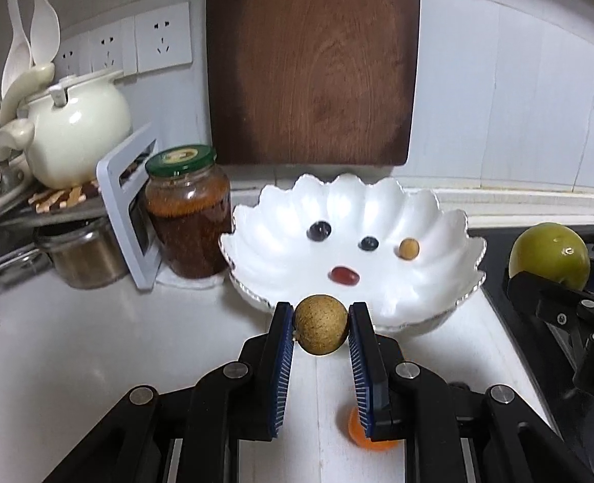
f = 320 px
The real-world distance between point (357, 22) and point (149, 67) is approximately 11.4 inches.
Point (275, 127) appears at a camera distance of 15.5 inches.
A straight line from point (446, 314) to point (442, 88) would be 13.0 inches long.
The actual distance between point (275, 127) and point (493, 357) is close to 14.7 inches.
In this image, the depth of point (357, 22) is roughly 12.3 inches.
Point (493, 357) appears at a camera distance of 10.1 inches.
Of the pair point (149, 67) and point (446, 314), the one farther out is point (149, 67).
